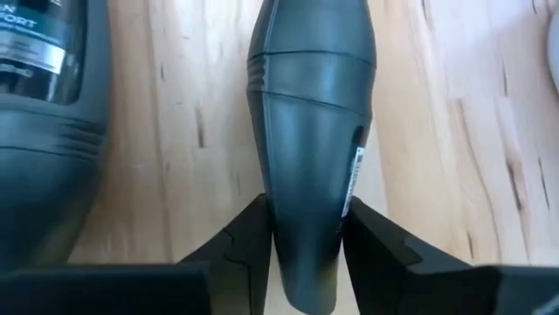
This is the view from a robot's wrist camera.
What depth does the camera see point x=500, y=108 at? Around 15.7 centimetres.
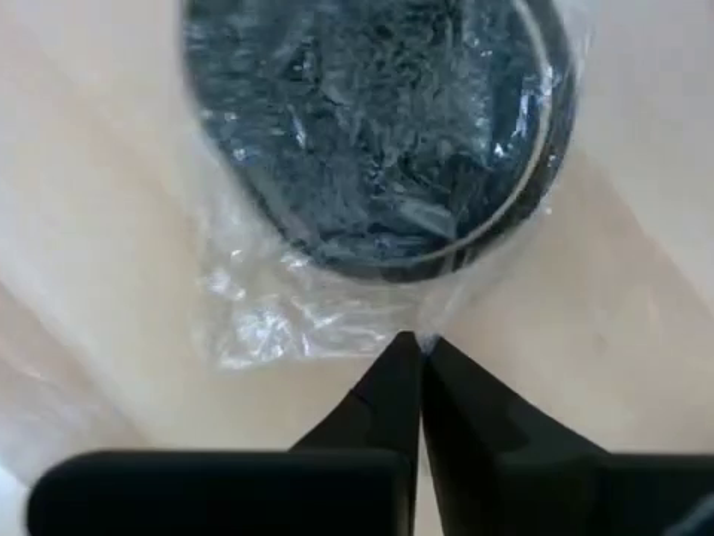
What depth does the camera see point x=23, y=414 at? Around 13.8 centimetres.
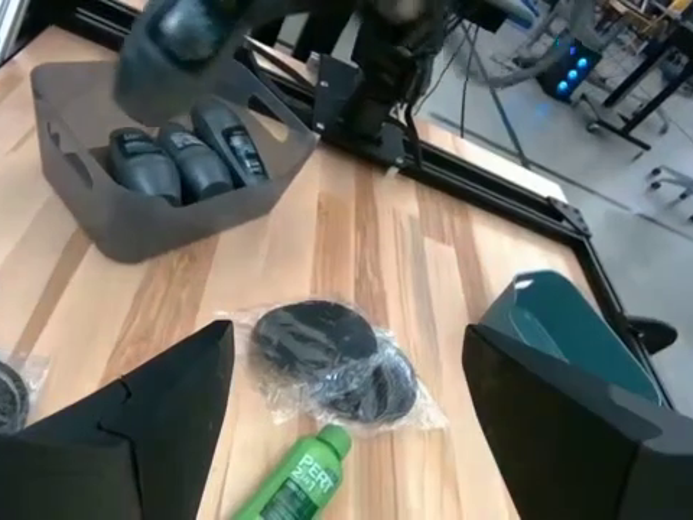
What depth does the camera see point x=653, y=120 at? Around 494.9 centimetres.
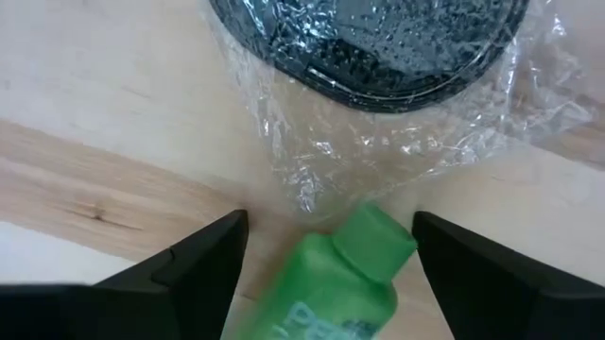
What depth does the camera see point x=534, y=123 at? Around 9.5 centimetres.
